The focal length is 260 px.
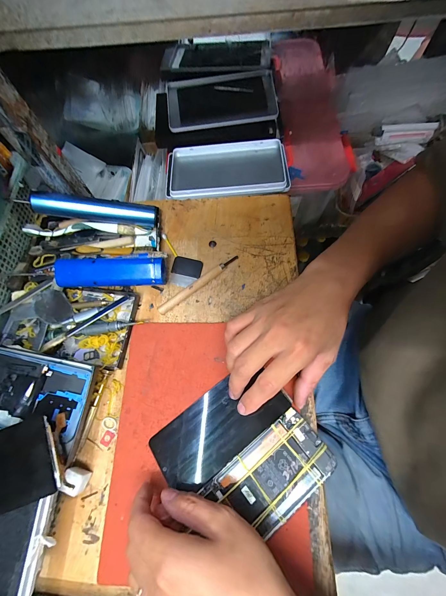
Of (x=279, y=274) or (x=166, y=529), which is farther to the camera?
(x=279, y=274)

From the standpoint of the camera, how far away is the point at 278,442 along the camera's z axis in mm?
261

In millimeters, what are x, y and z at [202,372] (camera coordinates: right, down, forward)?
(-24, 87, 300)

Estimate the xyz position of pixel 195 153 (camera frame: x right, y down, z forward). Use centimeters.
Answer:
(-4.5, -23.9, 42.2)

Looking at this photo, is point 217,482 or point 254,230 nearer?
point 217,482

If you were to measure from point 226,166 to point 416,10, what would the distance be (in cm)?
28.3

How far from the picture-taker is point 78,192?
1.111ft

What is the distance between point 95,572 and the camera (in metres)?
0.243

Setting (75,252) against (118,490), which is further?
(75,252)

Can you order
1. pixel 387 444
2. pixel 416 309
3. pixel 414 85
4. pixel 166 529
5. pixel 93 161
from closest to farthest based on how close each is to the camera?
1. pixel 166 529
2. pixel 416 309
3. pixel 387 444
4. pixel 414 85
5. pixel 93 161

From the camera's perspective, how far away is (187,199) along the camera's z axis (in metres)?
0.393

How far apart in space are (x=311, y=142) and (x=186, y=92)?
8.84 inches

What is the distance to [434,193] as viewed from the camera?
0.914 ft

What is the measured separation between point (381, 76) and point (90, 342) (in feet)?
2.028

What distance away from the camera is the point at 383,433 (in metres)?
0.324

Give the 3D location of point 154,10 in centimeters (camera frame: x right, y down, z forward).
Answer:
(-5.3, -22.1, 19.7)

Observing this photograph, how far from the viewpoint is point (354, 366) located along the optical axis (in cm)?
40.9

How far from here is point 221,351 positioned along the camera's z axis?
1.006ft

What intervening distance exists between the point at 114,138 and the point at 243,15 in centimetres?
46.8

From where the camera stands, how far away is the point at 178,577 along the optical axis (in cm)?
17.3

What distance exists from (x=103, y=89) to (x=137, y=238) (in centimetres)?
48.0

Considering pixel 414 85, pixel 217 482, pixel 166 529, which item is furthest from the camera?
pixel 414 85

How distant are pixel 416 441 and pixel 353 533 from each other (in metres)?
0.148
